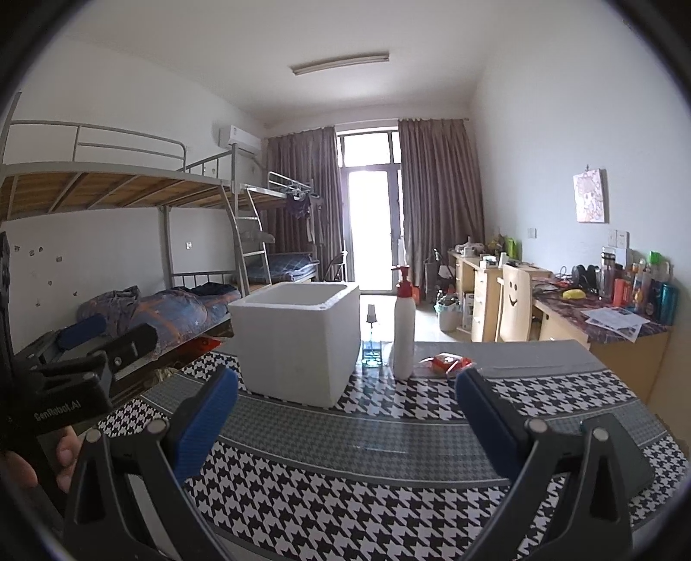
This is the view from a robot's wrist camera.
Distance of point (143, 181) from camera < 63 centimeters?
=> no
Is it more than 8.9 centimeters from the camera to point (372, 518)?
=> yes
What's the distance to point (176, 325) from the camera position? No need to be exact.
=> about 123 centimeters
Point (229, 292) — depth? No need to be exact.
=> about 193 centimeters
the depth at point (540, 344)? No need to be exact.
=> about 50 centimeters
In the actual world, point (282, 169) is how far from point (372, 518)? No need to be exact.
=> about 445 centimeters
